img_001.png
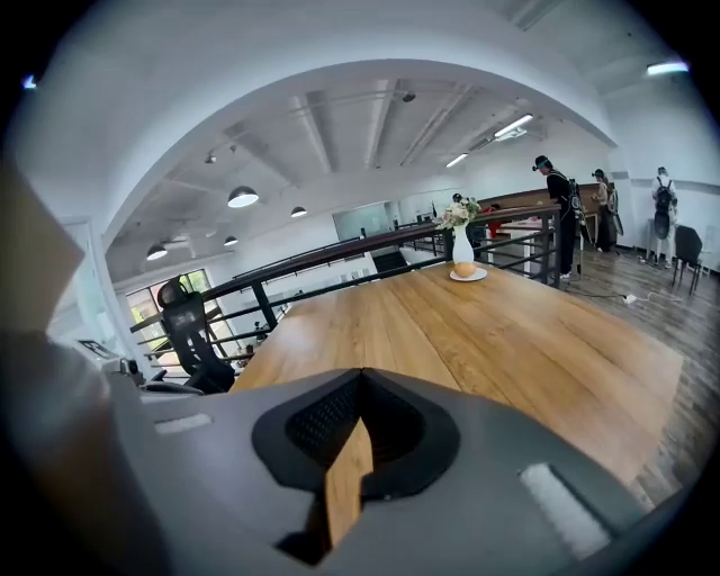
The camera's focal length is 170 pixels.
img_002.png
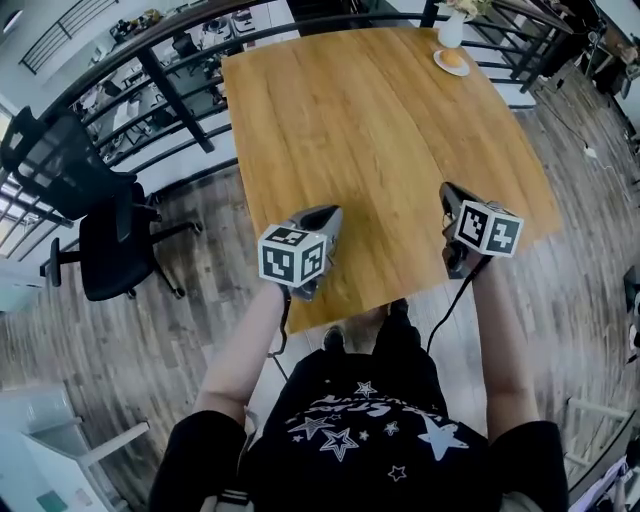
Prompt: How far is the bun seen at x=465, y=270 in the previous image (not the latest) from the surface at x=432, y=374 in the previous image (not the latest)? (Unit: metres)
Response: 0.5 meters

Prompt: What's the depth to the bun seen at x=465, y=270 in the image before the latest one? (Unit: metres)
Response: 0.6 meters

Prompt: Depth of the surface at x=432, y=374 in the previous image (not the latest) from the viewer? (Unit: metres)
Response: 0.3 meters

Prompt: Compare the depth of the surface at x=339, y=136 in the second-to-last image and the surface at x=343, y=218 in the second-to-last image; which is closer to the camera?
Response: The surface at x=339, y=136 in the second-to-last image

